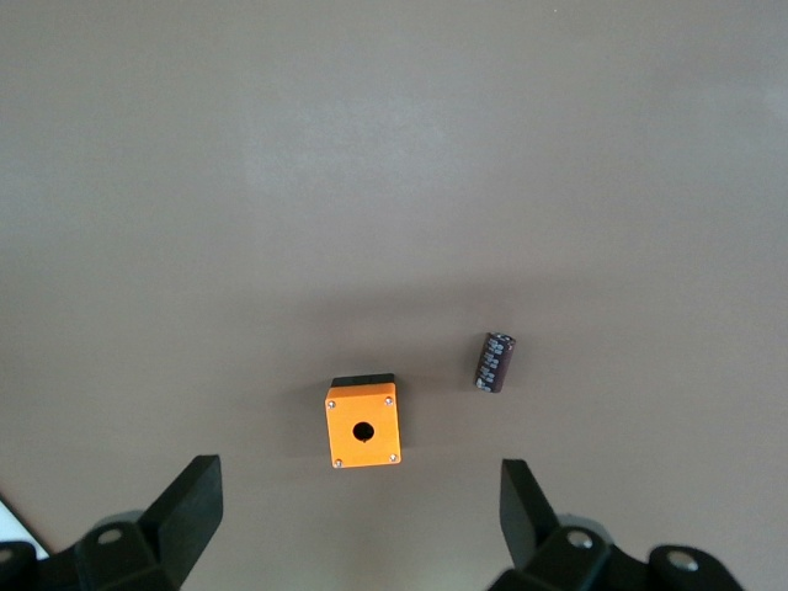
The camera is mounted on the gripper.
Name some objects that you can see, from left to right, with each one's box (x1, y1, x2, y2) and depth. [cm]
1. orange control box: [325, 374, 401, 468]; 48.9 cm
2. black cylindrical capacitor: [475, 332, 516, 393]; 51.8 cm

